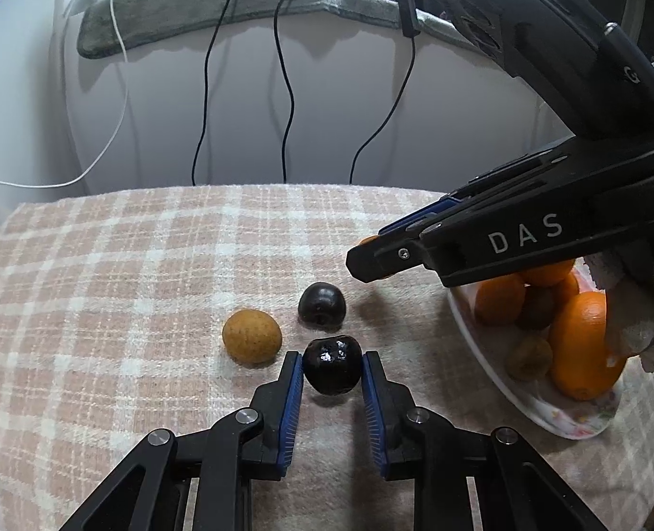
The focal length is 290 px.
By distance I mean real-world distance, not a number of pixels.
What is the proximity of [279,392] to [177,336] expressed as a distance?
0.246ft

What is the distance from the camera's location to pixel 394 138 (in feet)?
1.368

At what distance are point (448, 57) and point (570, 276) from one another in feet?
1.130

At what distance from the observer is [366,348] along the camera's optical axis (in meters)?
0.150

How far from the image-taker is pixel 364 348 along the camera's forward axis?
15.1 centimetres

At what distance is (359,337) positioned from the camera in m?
0.155

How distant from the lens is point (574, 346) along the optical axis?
0.391 feet

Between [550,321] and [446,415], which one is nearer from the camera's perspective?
[446,415]

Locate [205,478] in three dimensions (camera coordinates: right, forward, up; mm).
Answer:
(-28, 50, -48)

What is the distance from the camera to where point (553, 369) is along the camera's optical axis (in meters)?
0.132

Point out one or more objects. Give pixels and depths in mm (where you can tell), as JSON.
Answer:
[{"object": "plate", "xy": [572, 428]}, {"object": "checked cloth", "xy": [100, 273], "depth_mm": 146}, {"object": "glossy dark fruit", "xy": [332, 365], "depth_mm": 110}]

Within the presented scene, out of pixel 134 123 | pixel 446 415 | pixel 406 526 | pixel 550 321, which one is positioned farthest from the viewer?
pixel 134 123

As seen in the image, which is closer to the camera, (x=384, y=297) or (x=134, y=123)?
(x=384, y=297)

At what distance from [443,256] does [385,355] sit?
0.297ft

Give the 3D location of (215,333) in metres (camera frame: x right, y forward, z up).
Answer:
(-0.057, 0.139, -0.034)

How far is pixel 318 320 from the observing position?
146 millimetres

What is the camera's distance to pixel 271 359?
13.7 cm

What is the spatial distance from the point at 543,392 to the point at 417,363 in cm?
8.9
